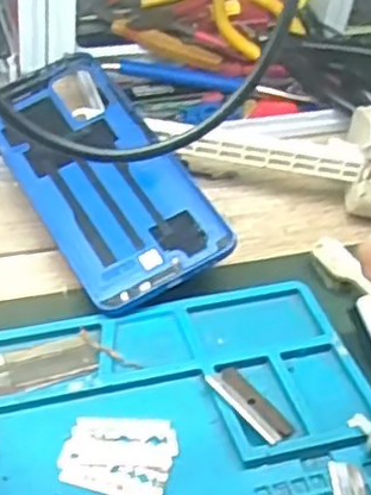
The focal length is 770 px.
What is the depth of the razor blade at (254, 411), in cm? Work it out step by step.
Opposite edges: (217, 371), (285, 438)
Actual span: about 4.1 cm
Span in the image = sqrt((285 - 217)^2 + (438 - 371)^2) = 95 px
Distance from the camera = focal length * actual span / span in the image = 770 * 4.1 / 95 = 33.2 cm
